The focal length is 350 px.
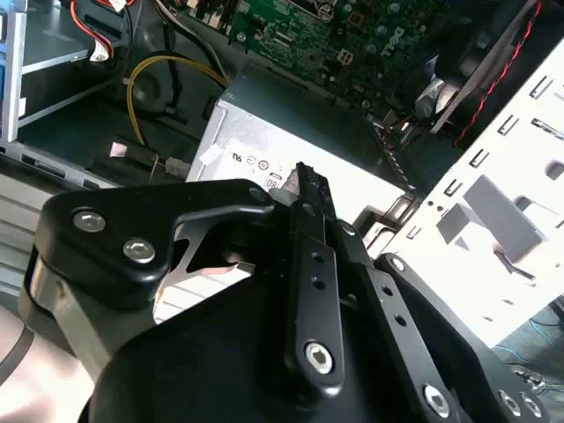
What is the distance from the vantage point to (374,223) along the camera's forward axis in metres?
0.230

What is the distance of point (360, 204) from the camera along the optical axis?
0.232 meters

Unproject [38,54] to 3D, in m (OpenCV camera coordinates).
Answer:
(-0.156, -0.099, 0.222)

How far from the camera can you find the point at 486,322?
51.2 cm

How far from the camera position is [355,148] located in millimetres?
247

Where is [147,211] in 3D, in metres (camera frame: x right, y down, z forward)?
(-0.033, 0.001, 0.086)

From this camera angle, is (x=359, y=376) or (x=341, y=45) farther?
(x=341, y=45)

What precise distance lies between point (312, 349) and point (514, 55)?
18.7 centimetres

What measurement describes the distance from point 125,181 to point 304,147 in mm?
118

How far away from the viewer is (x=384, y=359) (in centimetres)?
7.5

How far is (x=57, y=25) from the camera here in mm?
274

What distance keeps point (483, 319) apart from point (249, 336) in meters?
0.549

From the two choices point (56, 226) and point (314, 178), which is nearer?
point (56, 226)

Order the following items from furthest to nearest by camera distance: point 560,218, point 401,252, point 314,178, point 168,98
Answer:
point 560,218 > point 168,98 > point 401,252 > point 314,178

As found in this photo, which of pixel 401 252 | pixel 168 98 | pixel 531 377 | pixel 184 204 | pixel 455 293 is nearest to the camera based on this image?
pixel 184 204

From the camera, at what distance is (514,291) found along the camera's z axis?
47.7 cm

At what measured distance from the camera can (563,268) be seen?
17.84 inches

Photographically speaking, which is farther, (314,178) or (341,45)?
(341,45)

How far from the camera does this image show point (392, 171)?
0.806 ft

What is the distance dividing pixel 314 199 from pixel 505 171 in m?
0.335

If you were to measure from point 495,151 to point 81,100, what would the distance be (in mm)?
330

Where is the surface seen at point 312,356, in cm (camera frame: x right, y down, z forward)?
(0.6, 2.7, 6.4)

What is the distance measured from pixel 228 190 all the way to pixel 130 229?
0.039 m
